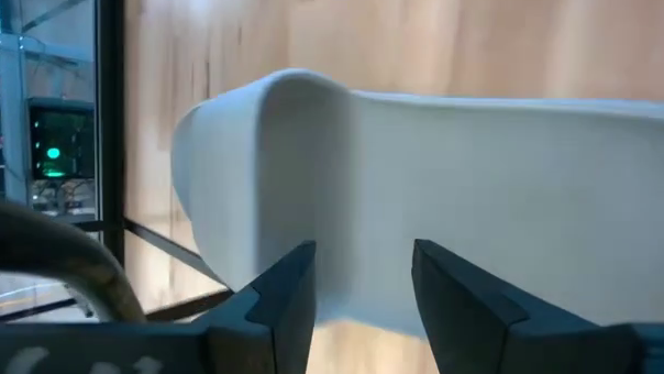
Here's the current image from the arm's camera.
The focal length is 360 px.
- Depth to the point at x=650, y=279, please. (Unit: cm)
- ~10.3 cm
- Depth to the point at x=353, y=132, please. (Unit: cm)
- ~16.4 cm
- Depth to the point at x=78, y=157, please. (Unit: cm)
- ~230.3 cm
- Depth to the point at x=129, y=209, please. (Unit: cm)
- ~34.8 cm
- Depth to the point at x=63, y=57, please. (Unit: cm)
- ~241.2 cm
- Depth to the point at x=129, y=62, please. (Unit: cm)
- ~33.1 cm
